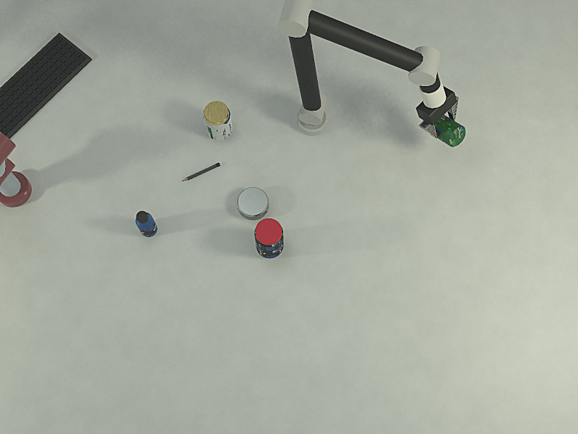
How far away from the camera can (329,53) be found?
2.26 metres

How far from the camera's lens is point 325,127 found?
2179 millimetres

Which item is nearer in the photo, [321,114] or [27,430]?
[27,430]

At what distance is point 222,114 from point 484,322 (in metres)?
0.87

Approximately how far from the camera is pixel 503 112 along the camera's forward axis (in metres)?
2.20

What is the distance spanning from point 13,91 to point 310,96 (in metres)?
0.86

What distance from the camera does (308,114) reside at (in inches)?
81.50

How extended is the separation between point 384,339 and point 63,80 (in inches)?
45.06

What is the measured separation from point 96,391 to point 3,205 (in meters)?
0.57

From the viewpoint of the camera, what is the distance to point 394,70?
7.363ft

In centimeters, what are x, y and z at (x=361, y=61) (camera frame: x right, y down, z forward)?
(20.8, -44.5, 225.3)

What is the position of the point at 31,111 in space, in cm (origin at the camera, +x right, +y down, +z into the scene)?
(-71.7, -29.3, 218.7)

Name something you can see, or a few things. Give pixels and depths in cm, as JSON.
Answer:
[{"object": "pencil", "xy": [201, 171], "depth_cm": 213.5}]

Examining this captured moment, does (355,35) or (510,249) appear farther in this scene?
(510,249)

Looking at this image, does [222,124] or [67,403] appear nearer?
[67,403]

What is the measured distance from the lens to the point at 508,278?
2.05 metres

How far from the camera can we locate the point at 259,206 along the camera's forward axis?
2.08m

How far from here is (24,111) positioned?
2.18 m
